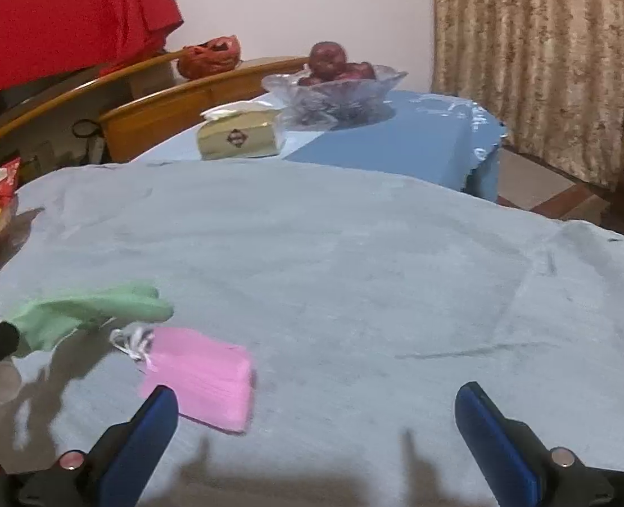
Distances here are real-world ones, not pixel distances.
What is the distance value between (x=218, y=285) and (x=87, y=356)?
4.75 inches

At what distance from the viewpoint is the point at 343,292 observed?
0.783ft

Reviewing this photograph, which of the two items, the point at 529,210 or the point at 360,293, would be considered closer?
the point at 360,293

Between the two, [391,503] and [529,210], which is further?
[529,210]

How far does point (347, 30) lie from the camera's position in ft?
5.431

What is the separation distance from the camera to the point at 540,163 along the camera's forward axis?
65.41 inches

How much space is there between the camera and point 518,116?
5.554ft

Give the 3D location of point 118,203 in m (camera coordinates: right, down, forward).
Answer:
(-0.268, -0.075, 0.426)

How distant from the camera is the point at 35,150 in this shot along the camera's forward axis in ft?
3.562

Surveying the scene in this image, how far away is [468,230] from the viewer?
10.96 inches

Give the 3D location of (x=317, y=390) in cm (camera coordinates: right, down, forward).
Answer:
(0.3, 7.5, 17.9)

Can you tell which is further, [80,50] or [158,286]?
[80,50]

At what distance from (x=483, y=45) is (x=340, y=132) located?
1.863m

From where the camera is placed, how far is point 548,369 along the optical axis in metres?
0.161

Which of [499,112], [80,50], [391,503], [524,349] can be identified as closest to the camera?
[391,503]

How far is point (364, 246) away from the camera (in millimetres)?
279

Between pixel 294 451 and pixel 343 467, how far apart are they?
26mm

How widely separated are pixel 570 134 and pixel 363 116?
5.455 ft

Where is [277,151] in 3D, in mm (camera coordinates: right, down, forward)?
(-49, -147, 480)

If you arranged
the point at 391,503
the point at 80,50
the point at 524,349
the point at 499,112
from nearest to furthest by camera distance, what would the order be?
1. the point at 391,503
2. the point at 524,349
3. the point at 80,50
4. the point at 499,112

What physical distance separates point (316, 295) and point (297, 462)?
11.8 cm

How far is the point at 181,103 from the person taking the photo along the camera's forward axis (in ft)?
3.492

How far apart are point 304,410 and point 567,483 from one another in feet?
0.464
